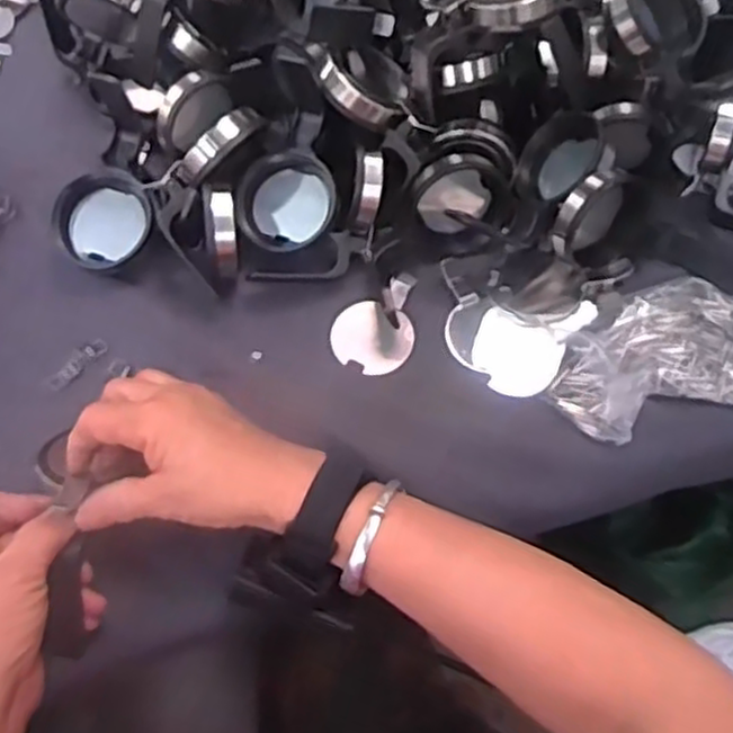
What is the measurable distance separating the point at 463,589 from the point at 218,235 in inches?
10.78

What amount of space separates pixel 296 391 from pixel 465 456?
0.393 ft

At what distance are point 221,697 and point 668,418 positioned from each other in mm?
554

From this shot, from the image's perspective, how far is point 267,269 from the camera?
570 mm

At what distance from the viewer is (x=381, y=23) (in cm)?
55.0

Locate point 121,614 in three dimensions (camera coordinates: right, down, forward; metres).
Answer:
(-0.142, 0.143, 0.473)

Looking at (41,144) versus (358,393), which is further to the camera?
(41,144)

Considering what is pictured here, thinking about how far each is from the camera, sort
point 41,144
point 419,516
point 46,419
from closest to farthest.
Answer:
point 419,516
point 46,419
point 41,144

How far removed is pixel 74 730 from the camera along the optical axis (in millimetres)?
849

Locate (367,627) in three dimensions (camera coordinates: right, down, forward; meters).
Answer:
(0.001, 0.170, 0.544)

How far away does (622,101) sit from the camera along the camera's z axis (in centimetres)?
60.4

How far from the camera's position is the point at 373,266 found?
22.69 inches

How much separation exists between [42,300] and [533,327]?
1.110 feet

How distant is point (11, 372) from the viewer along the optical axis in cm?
53.5

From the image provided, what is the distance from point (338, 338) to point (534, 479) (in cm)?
15.8

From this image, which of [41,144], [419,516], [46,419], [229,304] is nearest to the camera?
[419,516]

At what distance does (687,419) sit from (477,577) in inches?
8.62

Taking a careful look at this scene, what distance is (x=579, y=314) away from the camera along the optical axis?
1.826 feet

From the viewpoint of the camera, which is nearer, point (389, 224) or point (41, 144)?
point (389, 224)

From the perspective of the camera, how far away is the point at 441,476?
54.7 cm

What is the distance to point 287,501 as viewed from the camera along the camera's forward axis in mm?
411

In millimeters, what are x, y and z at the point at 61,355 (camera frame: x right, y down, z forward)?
(-203, -8, 540)

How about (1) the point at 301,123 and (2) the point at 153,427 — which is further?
(1) the point at 301,123
